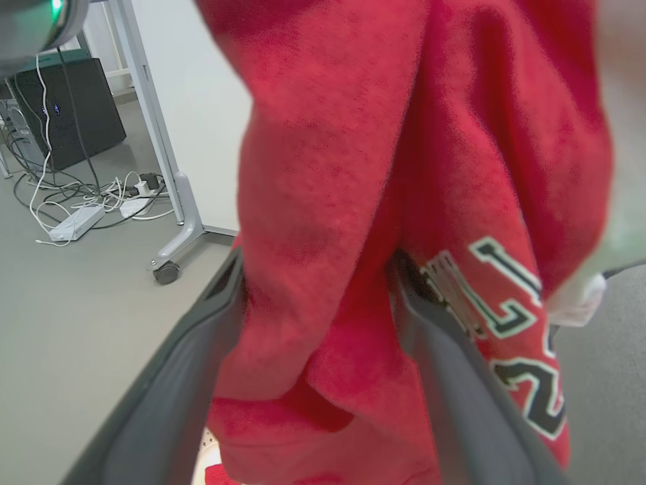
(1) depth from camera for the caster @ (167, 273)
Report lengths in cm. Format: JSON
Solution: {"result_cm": 84.9}
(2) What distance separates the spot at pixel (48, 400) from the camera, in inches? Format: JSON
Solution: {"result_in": 23.9}
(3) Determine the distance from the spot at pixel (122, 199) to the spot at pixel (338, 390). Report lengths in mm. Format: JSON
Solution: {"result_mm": 1392}
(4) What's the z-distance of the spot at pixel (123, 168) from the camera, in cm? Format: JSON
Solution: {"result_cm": 158.9}
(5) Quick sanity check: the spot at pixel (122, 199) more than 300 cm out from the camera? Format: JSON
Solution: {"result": false}
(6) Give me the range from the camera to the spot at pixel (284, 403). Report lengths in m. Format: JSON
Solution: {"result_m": 0.113}
